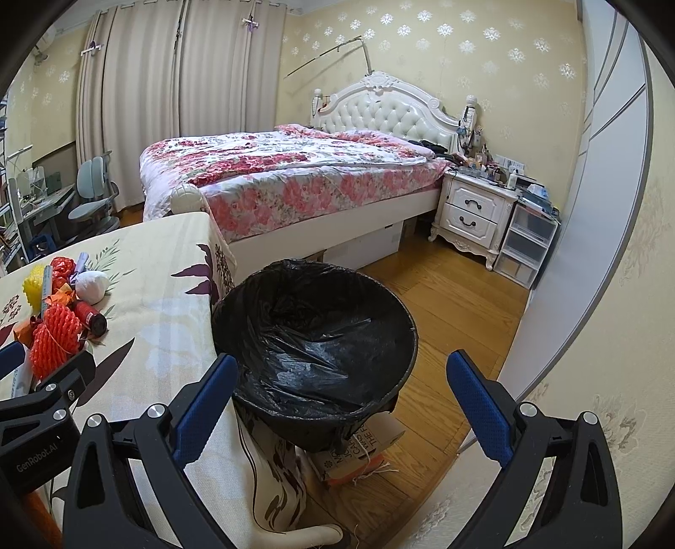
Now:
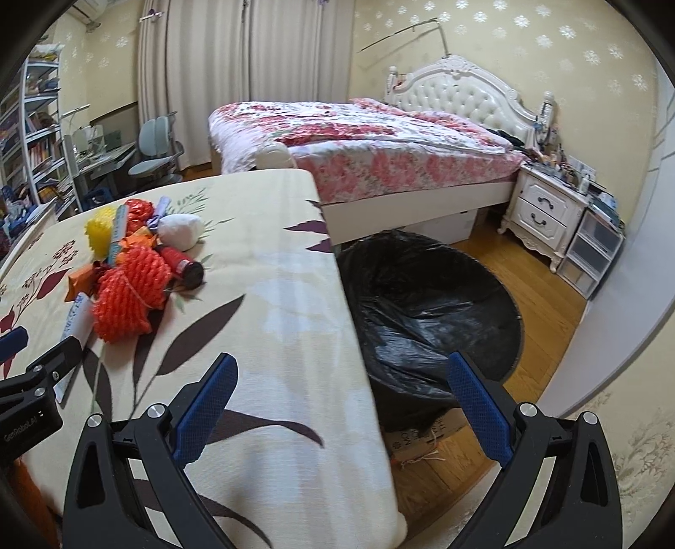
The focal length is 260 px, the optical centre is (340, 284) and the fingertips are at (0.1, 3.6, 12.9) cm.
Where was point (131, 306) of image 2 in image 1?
[54, 353]
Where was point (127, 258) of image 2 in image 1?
[48, 314]
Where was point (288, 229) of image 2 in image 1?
[174, 276]
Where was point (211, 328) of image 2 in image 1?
[110, 367]
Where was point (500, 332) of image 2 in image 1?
[396, 346]
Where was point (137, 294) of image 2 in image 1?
[57, 342]
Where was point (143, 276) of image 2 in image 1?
[59, 328]
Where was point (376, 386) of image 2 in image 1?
[253, 410]
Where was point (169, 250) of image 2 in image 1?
[81, 304]
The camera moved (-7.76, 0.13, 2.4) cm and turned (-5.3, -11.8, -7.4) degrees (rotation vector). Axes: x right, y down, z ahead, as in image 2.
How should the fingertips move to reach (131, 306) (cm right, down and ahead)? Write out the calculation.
Match in image 1: (54, 353)
Lens distortion: too large to triangulate
Depth by eye ≈ 13.5 cm
Right of the camera ≈ -14.4 cm
Down from the camera ≈ 1.6 cm
Offset = (right, down, depth) - fingertips = (-14.4, 1.6, 13.5) - (0.1, 3.6, 12.9) = (-14.5, -2.0, 0.6) cm
Between the fingers? no
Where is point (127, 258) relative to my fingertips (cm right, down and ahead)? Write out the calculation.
Match in image 1: (48, 314)
Lens distortion: too large to triangulate
Depth by eye ≈ 13.8 cm
Right of the camera ≈ -15.2 cm
Down from the camera ≈ -1.9 cm
Offset = (right, down, depth) - fingertips = (-15.2, -1.9, 13.8) - (0.1, 3.6, 12.9) = (-15.3, -5.5, 0.9) cm
Between the fingers? no
